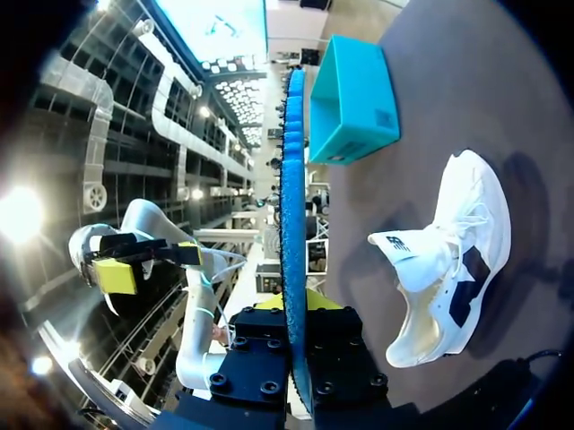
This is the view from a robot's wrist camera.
farther of the point at [353, 105] and the point at [175, 324]:
the point at [175, 324]
the point at [355, 344] z distance from camera:
0.063 metres
distance camera to the point at [389, 122]:
0.334 metres
